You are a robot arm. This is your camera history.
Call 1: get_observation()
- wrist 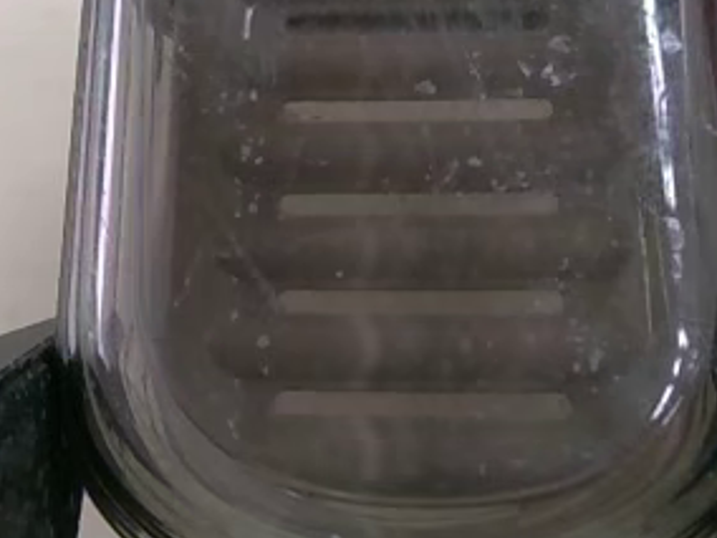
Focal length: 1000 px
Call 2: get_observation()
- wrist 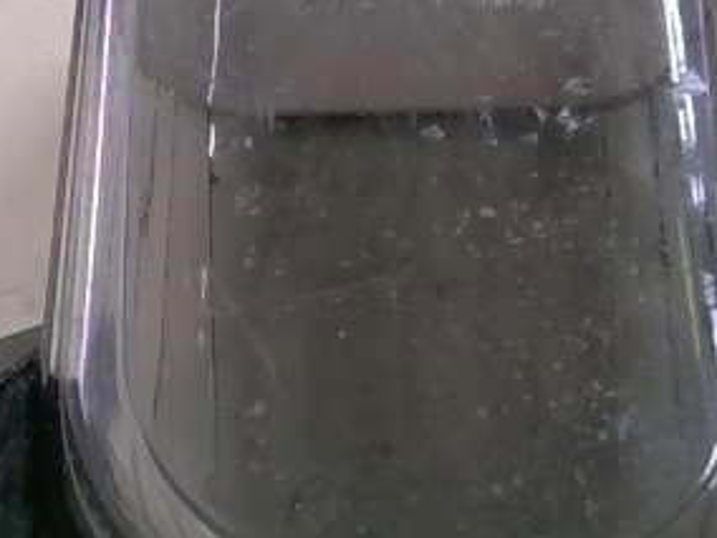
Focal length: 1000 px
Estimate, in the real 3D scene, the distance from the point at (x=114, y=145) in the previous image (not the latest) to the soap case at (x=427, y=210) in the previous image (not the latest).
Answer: 30 mm
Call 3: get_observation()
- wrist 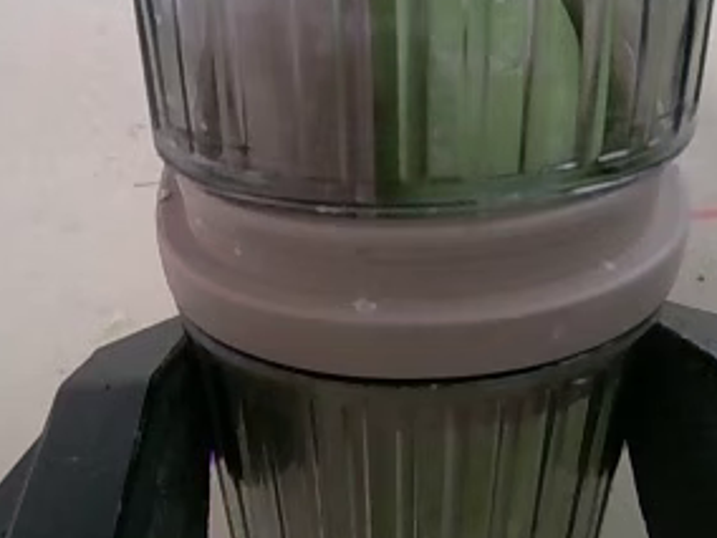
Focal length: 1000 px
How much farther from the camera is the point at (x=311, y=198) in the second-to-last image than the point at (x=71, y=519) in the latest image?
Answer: 21 mm
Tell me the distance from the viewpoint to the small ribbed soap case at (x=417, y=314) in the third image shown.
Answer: 69 mm
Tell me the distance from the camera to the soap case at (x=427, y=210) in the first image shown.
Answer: 90 mm
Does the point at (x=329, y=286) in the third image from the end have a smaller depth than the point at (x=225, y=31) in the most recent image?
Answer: no
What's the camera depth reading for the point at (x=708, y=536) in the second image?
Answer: 75 mm
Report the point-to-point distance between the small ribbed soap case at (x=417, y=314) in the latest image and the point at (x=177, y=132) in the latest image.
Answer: 22 mm
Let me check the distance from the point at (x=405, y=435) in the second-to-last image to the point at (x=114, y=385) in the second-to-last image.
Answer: 23 mm
